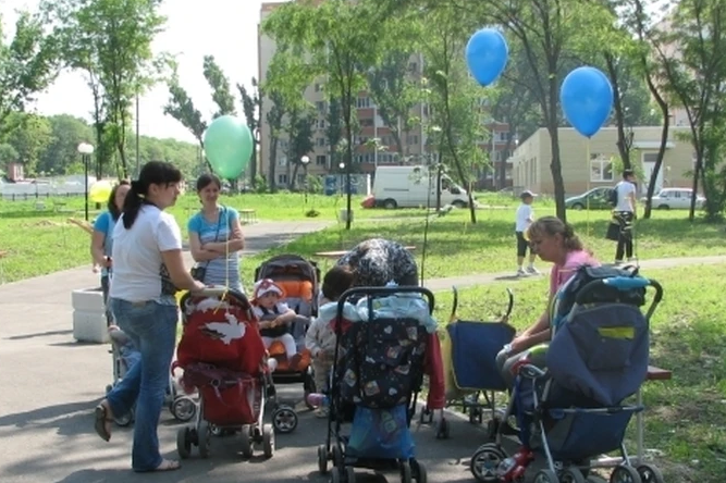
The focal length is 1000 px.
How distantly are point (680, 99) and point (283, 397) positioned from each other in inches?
1219

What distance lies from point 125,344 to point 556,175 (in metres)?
22.5

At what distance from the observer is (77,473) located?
6181 millimetres

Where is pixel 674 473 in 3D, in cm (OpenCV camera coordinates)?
(188, 140, 608)

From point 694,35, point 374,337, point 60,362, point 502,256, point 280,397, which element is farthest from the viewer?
point 694,35

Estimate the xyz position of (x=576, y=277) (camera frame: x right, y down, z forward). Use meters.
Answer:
(1.15, 0.20, 5.45)

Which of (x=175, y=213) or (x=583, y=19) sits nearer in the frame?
(x=583, y=19)

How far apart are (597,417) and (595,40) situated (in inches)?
920

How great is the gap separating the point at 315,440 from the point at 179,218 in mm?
35345

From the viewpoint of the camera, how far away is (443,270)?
1942cm

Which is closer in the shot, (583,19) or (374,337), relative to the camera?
(374,337)

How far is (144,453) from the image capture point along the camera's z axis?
614 centimetres

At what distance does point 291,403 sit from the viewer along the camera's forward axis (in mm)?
8213

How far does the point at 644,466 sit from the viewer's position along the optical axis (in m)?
5.51

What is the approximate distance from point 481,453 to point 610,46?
23.1 m

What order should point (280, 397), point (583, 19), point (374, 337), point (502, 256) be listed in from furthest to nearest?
point (583, 19)
point (502, 256)
point (280, 397)
point (374, 337)

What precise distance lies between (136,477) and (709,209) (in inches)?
1256

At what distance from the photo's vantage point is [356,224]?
35.2 metres

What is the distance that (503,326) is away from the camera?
687 cm

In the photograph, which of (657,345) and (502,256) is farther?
(502,256)

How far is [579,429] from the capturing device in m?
5.36

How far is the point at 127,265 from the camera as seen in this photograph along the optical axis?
5997 mm

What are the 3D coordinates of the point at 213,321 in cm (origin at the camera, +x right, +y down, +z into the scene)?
(-93, 50, 620)
